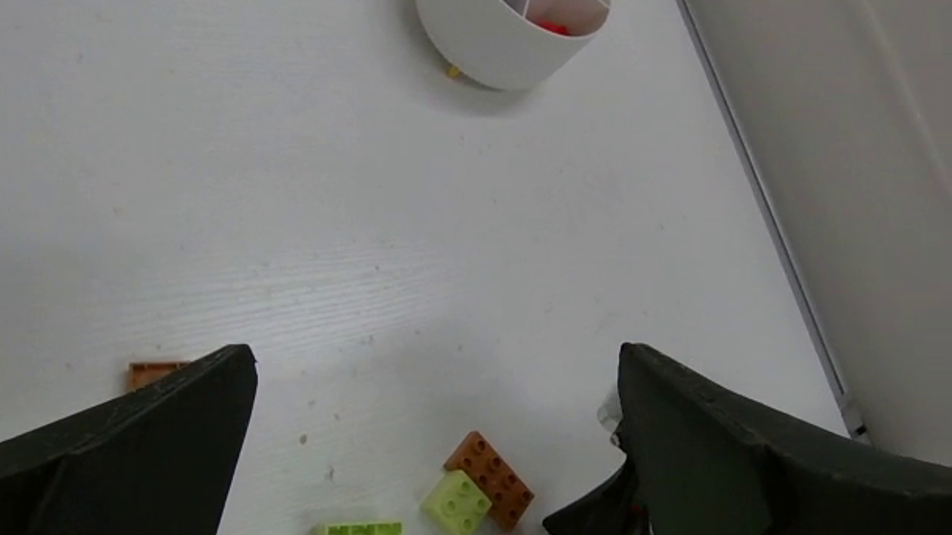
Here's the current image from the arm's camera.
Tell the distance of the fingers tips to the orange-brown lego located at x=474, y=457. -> The orange-brown lego located at x=474, y=457 is 27.8 cm away.
